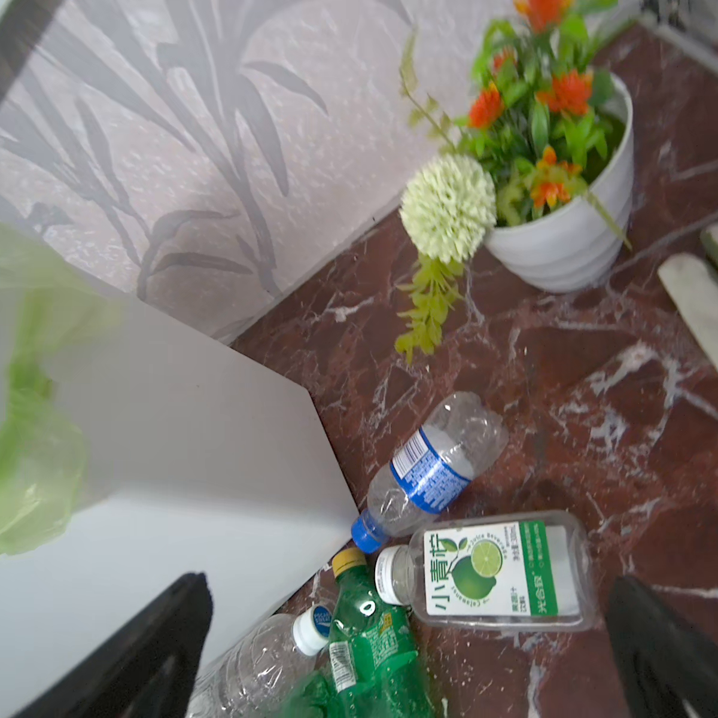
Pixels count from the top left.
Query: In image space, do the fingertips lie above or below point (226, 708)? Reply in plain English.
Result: In the frame, the fingertips are above point (226, 708).
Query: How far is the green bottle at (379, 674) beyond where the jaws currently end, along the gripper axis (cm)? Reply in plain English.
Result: The fingertips would come level with the green bottle at (379, 674) after a forward move of 10.8 centimeters.
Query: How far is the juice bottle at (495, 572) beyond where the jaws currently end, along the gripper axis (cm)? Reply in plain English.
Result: The fingertips would come level with the juice bottle at (495, 572) after a forward move of 12.2 centimeters.
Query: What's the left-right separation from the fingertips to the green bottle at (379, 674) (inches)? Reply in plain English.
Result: Lining my fingers up with the green bottle at (379, 674) takes a sideways move of 0.6 inches left.
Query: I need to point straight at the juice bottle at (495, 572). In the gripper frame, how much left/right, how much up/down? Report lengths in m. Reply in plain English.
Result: The sideways and vertical offset from the gripper's axis to the juice bottle at (495, 572) is 0.065 meters right and 0.154 meters down.
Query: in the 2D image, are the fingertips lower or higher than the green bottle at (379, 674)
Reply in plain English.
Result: In the 2D image, the fingertips appear higher than the green bottle at (379, 674).
